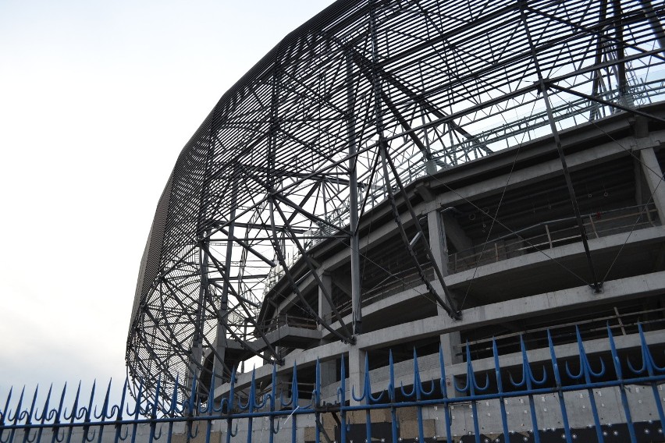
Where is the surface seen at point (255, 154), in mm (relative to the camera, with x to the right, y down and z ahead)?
(-2718, -2387, 19391)

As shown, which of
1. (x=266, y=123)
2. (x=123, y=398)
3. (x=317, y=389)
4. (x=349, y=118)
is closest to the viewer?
(x=317, y=389)

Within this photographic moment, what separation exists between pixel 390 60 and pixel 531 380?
12.3 m

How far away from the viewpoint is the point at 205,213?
21031 millimetres

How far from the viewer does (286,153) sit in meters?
18.0

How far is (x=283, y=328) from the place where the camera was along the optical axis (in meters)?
24.6

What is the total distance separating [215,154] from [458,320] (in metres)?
11.9

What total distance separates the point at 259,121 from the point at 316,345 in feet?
38.9

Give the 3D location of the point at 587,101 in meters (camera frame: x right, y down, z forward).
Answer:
(8.50, -4.00, 18.30)

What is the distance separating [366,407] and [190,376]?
33581mm

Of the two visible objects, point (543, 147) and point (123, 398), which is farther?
point (543, 147)

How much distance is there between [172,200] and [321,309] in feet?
34.3

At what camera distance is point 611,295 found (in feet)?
48.5

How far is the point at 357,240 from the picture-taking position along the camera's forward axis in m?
20.3

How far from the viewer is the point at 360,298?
1939 cm

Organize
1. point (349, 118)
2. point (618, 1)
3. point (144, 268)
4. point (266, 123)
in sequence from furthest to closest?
point (144, 268)
point (266, 123)
point (349, 118)
point (618, 1)

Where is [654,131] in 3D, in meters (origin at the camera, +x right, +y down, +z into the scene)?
(10.08, -2.82, 17.17)

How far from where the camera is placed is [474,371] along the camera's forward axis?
16750 millimetres

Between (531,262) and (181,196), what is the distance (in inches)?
681

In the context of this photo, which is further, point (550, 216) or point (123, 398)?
point (550, 216)

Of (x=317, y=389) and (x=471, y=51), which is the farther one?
(x=471, y=51)

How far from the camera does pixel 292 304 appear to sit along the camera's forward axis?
99.6ft

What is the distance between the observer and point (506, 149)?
18453 mm
